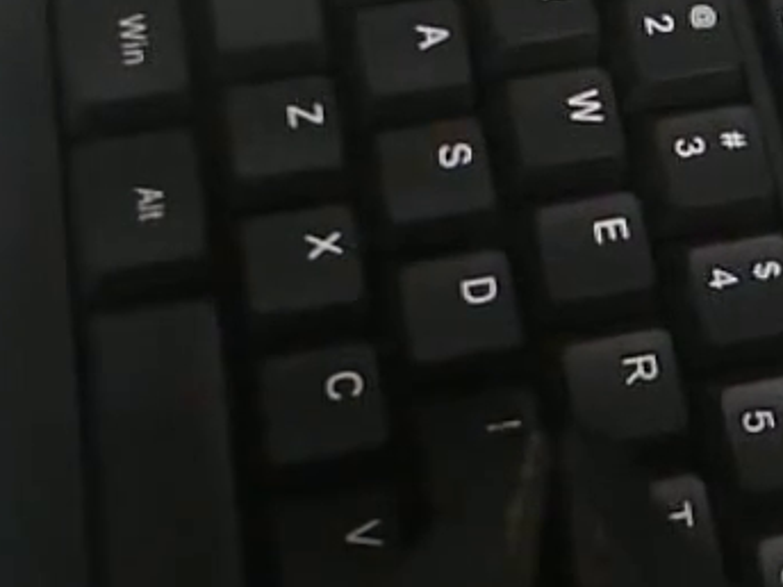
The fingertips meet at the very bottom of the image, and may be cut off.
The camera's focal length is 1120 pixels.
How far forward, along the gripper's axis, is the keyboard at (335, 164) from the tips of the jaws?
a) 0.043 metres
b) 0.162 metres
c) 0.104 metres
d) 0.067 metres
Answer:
a
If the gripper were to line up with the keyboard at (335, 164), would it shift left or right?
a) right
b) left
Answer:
b
